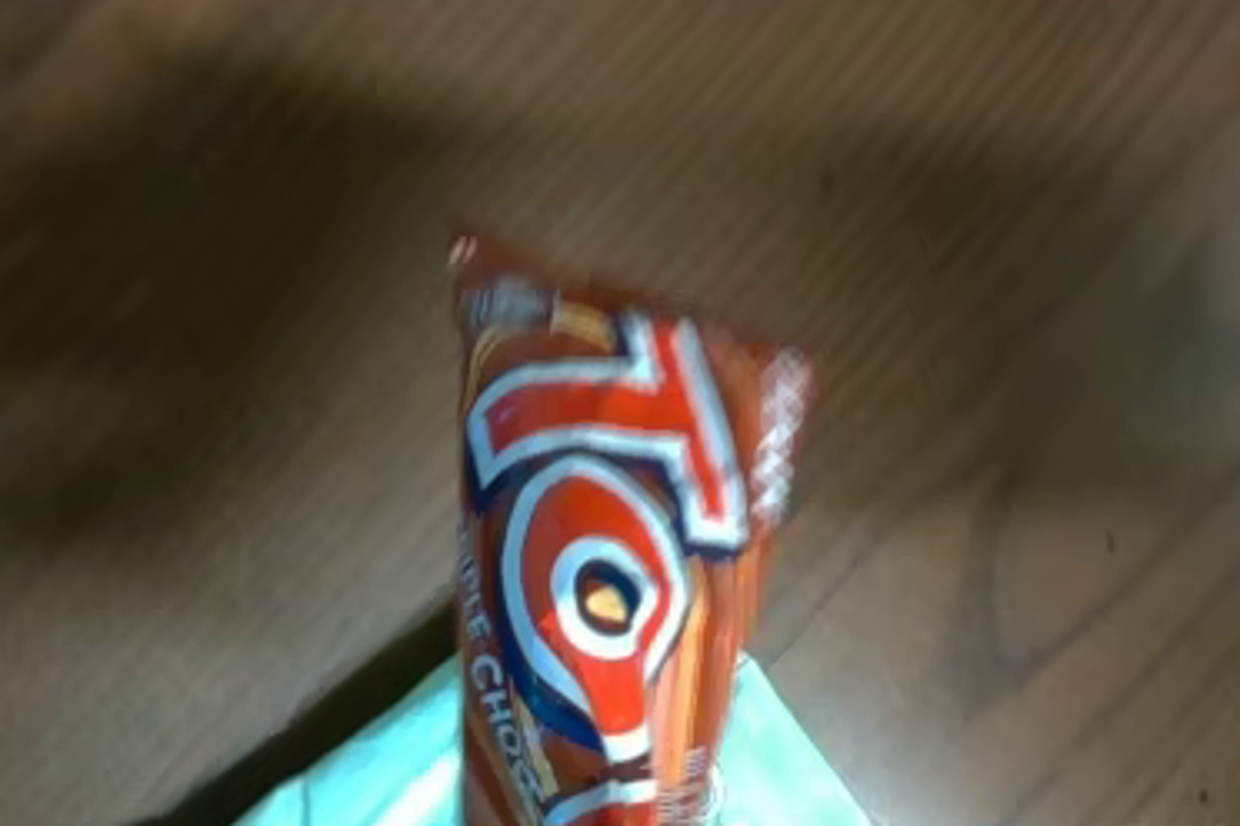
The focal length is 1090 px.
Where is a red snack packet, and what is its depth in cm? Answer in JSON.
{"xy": [631, 414], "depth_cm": 10.5}
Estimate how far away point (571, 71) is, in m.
0.21
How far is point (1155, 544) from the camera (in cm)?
27.0
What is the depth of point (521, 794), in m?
0.11
